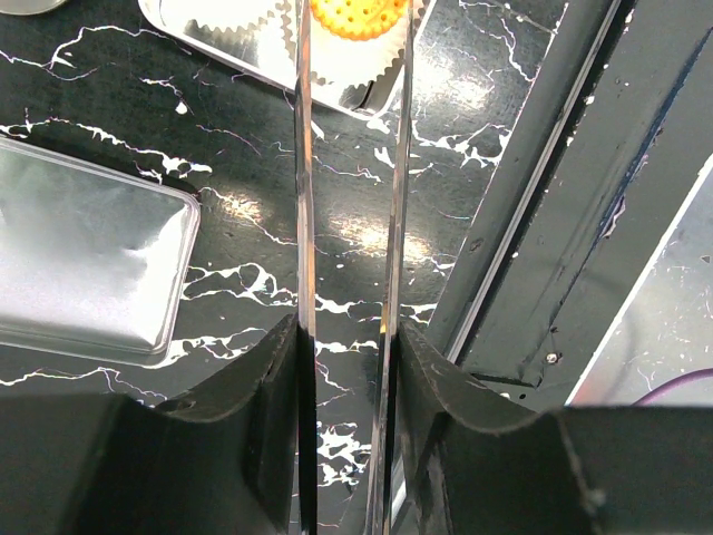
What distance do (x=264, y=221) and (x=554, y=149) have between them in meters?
0.202

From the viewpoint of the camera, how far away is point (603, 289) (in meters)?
0.349

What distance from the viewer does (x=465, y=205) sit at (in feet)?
0.972

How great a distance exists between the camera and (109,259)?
10.07 inches

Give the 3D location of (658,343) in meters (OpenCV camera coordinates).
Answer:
(0.275, 0.066, 0.393)

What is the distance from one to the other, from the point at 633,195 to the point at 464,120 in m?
0.150

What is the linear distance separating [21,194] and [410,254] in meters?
0.231

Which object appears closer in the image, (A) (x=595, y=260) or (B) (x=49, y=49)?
(B) (x=49, y=49)

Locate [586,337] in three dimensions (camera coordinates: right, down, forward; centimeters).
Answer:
(19.5, 5.6, 36.8)

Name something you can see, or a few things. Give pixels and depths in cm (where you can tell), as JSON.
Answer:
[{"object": "paper cup", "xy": [351, 66], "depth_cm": 21.9}, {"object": "cookie", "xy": [357, 15]}]

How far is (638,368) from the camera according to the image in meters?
0.401

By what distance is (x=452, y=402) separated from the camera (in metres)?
0.078

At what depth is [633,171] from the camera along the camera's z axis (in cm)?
31.1

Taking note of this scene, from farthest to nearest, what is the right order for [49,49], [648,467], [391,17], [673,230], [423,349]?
[673,230] → [49,49] → [391,17] → [423,349] → [648,467]

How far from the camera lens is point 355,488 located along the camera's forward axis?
387 mm

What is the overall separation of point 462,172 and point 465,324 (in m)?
0.122

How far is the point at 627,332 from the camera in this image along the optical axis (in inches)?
14.85

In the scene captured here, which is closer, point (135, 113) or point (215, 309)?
point (135, 113)
